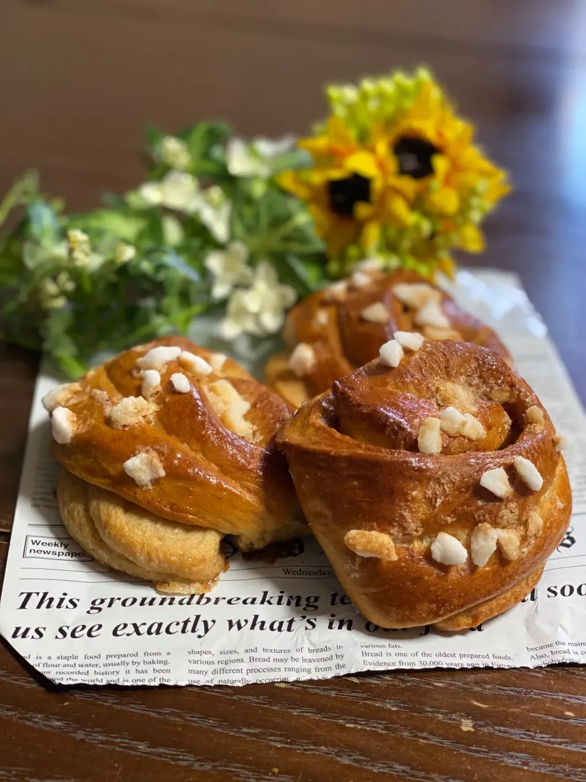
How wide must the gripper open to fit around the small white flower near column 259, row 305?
3.4 cm

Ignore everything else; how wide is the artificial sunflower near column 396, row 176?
8.9 cm

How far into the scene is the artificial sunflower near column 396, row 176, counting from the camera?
48.4 cm

